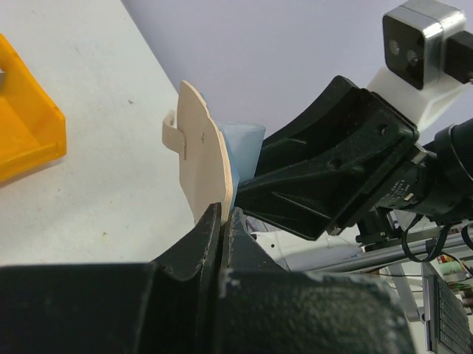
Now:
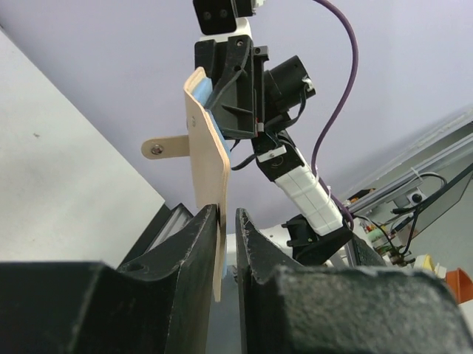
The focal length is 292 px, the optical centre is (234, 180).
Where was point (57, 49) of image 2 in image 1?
[163, 19]
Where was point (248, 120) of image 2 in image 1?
moved
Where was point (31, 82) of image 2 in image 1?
[135, 49]
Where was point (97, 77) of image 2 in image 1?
[194, 51]
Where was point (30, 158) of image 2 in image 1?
[121, 123]
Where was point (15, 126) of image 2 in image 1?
[114, 90]
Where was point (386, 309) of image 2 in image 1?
on the gripper
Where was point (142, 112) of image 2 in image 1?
[230, 93]
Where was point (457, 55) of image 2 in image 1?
out of view
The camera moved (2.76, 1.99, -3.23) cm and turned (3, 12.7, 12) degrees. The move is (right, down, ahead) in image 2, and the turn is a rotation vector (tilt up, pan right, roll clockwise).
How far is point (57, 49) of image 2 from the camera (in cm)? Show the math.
Same point in image 1: (163, 19)
Lens distortion: small
Without the rotation = (163, 19) rotated by (-3, -12.7, -12) degrees = (59, 50)
Parallax in x = 59 - 57 = 2 px, too small to triangulate
Depth ~ 75.7 cm
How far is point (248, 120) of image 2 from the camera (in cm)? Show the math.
Same point in image 1: it moved, so can't triangulate
Depth ~ 28.6 cm
